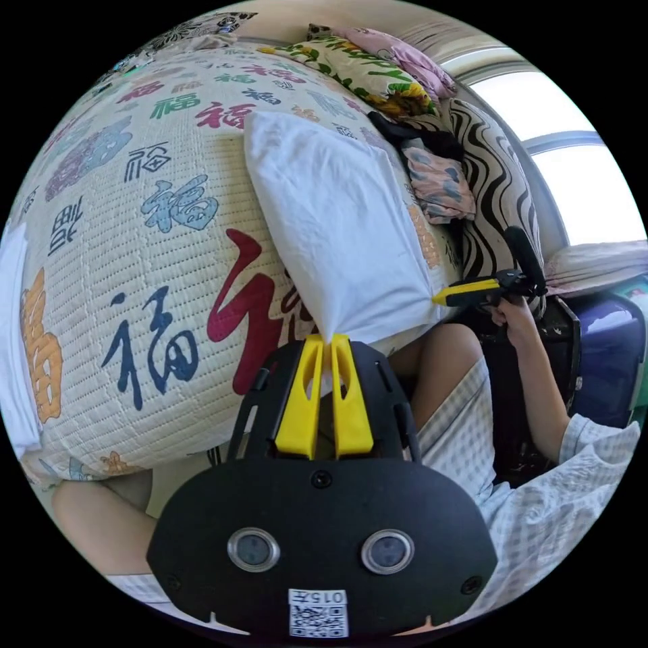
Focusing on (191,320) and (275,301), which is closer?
(191,320)

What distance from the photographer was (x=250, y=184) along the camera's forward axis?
157 mm

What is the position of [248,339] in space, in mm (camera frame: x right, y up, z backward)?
(-67, -7, -153)

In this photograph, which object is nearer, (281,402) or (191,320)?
(281,402)

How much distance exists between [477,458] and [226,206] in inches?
17.95

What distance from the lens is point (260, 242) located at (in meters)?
0.164

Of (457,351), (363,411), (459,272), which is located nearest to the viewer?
(363,411)

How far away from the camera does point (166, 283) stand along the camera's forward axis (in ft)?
0.390

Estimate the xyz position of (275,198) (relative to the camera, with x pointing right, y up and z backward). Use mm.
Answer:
(-51, 129, -155)

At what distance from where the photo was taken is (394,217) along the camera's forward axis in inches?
9.90

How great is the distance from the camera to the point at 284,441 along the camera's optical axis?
62 mm

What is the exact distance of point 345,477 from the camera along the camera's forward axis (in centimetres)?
4.6

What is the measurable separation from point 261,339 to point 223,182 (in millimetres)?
170

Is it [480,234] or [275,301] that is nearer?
[275,301]

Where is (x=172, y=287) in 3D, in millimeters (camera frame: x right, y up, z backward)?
(-126, 35, -122)

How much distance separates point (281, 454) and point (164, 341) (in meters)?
0.130

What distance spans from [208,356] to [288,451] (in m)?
0.113

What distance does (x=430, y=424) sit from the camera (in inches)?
9.61

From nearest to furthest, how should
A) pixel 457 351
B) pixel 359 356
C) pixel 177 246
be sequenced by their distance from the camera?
pixel 359 356
pixel 177 246
pixel 457 351

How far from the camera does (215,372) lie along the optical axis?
0.447 ft

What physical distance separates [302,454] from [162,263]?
6.81 inches

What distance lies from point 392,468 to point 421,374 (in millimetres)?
324

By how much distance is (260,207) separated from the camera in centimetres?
16.5
